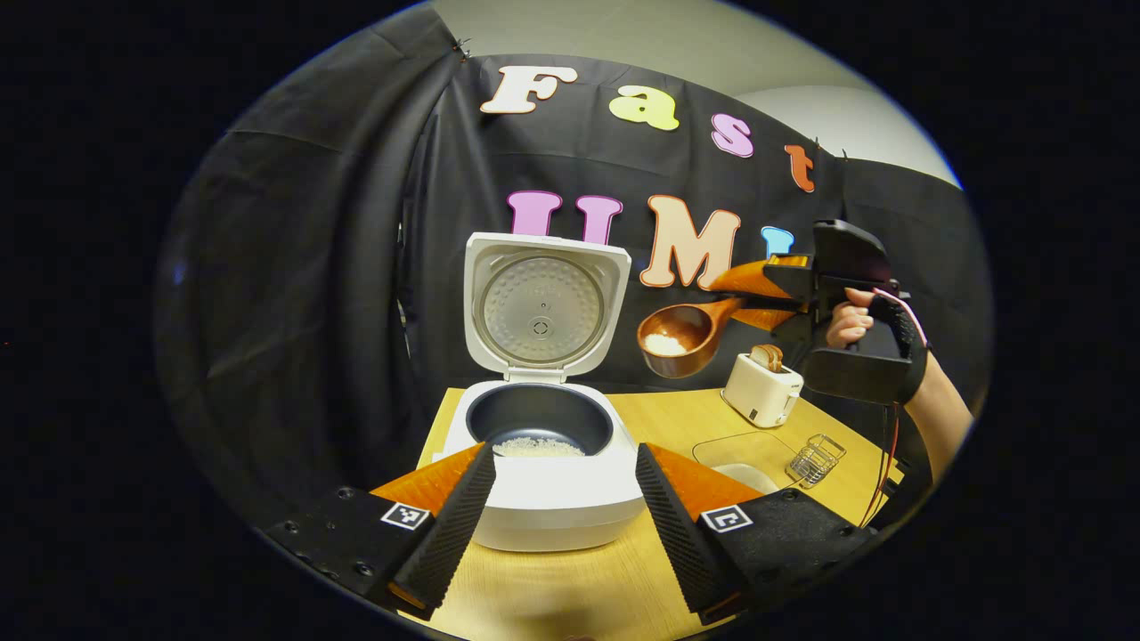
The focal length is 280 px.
1. Confirm or deny: the lid at <544, 281> is wider than 0.1 m.
Options: Yes | No
Yes
